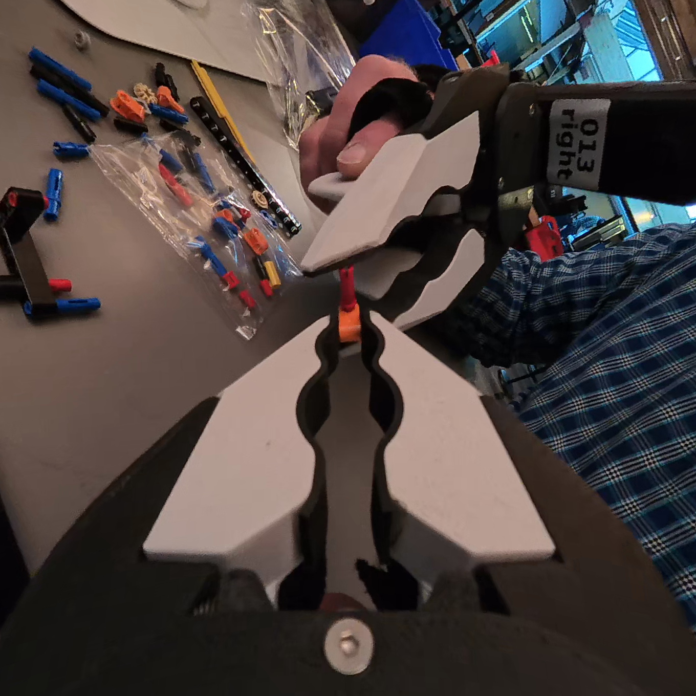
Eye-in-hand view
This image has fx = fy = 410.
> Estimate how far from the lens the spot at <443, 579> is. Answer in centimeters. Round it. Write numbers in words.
Six centimetres.
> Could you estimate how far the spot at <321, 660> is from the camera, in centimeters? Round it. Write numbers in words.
Five centimetres.
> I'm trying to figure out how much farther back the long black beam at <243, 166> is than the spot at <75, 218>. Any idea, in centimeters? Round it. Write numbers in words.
Eleven centimetres.
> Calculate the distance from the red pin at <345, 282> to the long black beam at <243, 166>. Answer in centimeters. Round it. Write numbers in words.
Nineteen centimetres.
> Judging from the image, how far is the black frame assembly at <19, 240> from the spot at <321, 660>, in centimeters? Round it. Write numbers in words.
Seventeen centimetres.
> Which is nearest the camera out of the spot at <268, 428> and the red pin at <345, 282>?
The spot at <268, 428>.
